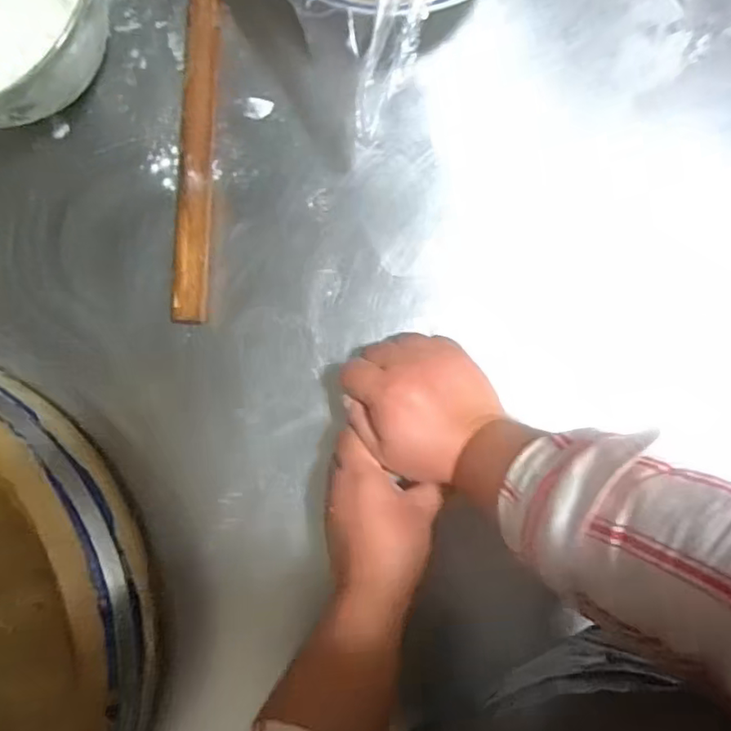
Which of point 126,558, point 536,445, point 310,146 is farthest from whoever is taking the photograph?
point 310,146

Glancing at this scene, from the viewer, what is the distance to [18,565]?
354 mm

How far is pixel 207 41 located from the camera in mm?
446

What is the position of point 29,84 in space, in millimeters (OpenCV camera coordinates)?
(-227, -191, 402)

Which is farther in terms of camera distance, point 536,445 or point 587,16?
point 587,16

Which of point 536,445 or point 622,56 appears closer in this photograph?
point 536,445

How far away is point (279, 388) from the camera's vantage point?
0.455 meters

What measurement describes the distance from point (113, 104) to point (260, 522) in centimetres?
35.8

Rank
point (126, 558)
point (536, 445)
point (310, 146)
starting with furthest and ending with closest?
point (310, 146) > point (126, 558) > point (536, 445)

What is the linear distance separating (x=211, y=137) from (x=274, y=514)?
302mm

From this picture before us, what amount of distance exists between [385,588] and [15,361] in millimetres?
354

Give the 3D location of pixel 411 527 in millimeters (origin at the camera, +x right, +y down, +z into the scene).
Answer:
(30, 106, 371)

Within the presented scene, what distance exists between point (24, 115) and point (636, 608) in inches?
19.48

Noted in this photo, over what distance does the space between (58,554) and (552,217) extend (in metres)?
0.461

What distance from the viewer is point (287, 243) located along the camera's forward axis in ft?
1.505

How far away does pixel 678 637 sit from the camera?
0.728 ft

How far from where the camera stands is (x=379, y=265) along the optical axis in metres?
0.453

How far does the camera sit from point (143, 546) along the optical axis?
448 millimetres

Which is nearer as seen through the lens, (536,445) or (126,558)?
(536,445)

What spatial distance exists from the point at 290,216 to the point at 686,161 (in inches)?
13.20

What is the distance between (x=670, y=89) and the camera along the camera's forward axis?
0.449m

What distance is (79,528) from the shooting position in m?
0.389

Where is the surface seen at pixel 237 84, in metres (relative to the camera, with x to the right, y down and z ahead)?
(-0.103, -0.228, 0.471)
